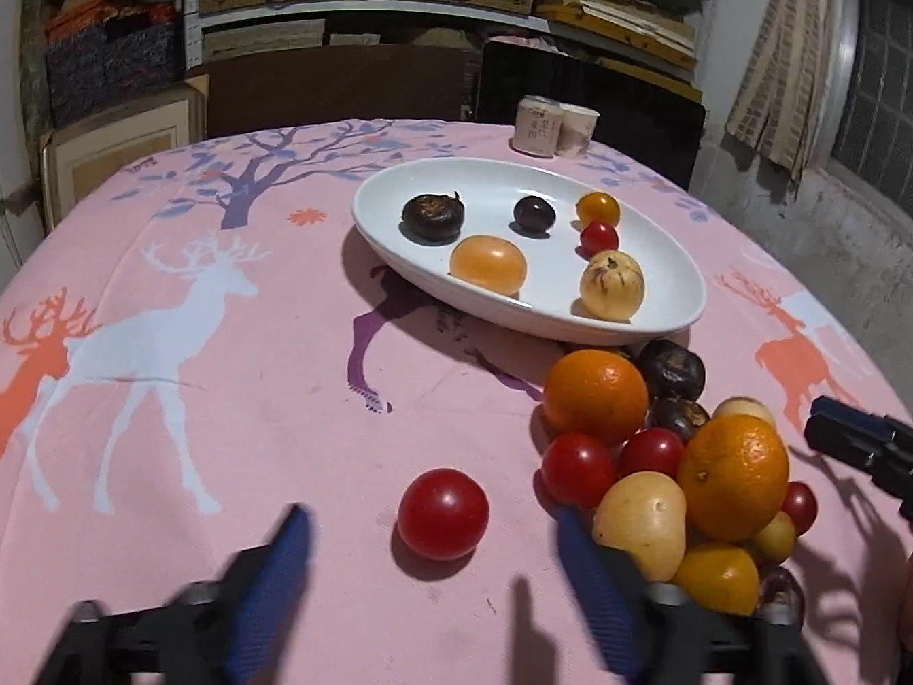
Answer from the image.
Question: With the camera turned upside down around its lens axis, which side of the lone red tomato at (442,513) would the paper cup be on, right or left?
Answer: Left.

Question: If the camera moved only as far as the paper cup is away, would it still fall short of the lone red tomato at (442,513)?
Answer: No.

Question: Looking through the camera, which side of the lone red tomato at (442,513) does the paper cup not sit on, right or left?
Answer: Left.

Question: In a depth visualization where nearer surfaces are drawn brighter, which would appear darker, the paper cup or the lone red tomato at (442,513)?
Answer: The paper cup.

